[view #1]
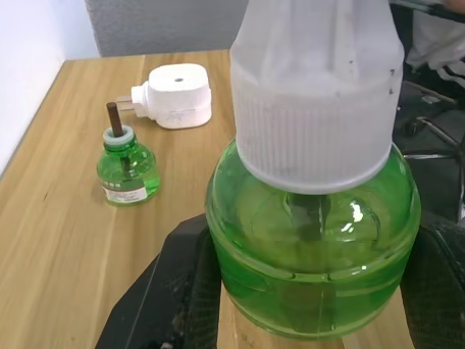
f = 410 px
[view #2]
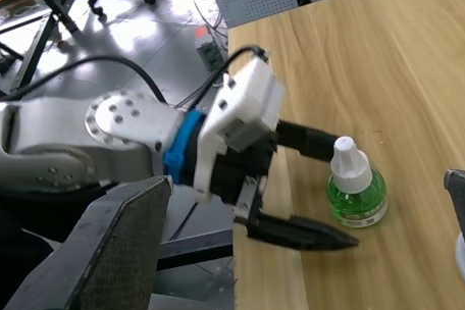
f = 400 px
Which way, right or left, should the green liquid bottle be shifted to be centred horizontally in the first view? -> Right.
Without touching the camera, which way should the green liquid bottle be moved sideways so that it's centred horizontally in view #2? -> Left.
